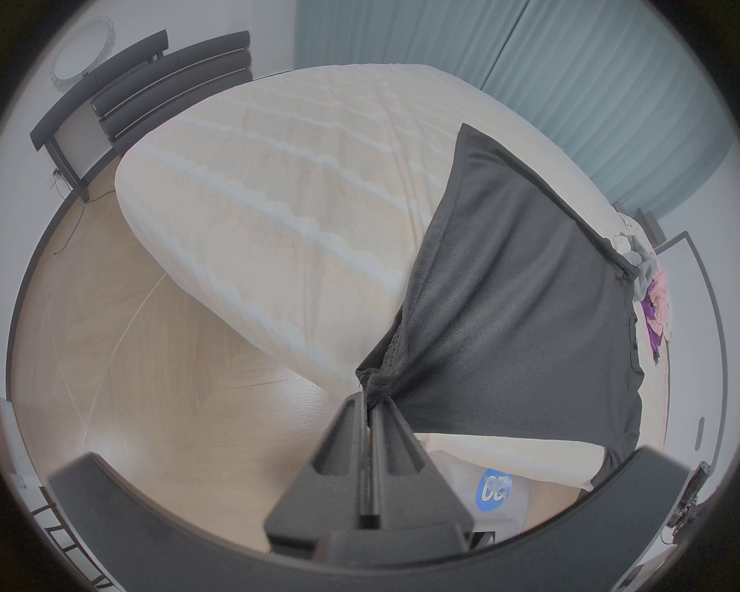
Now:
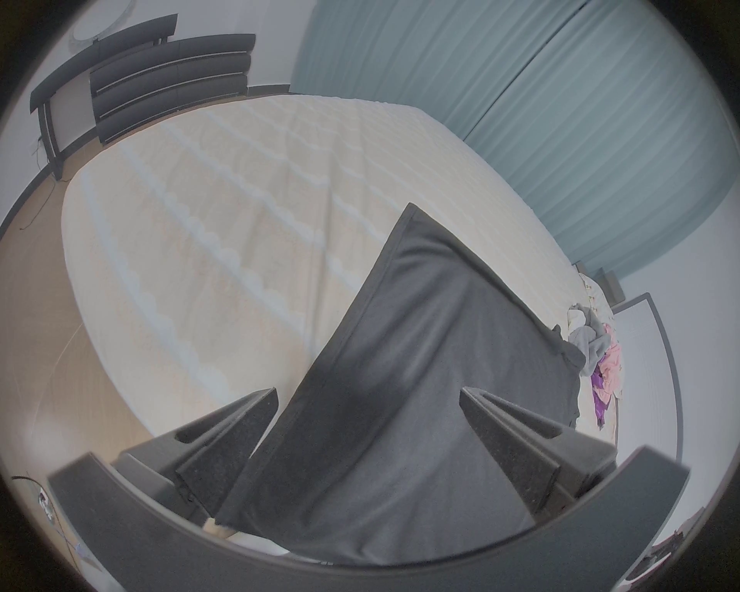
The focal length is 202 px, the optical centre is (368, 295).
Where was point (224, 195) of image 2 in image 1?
[302, 129]
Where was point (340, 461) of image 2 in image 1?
[467, 317]
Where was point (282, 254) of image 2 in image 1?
[371, 162]
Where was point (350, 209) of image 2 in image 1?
[412, 135]
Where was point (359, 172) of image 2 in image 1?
[406, 112]
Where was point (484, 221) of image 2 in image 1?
[522, 151]
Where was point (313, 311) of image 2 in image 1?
[411, 198]
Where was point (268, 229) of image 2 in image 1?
[352, 147]
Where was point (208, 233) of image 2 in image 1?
[300, 152]
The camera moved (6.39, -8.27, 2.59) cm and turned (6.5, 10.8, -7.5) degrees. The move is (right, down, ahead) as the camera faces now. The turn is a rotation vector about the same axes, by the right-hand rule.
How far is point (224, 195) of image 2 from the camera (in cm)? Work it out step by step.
Match in image 1: (302, 129)
Lens distortion: too large to triangulate
Depth by eye ≈ 17.6 cm
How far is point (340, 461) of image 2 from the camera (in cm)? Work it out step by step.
Match in image 1: (467, 317)
Lens distortion: too large to triangulate
Depth by eye ≈ 12.4 cm
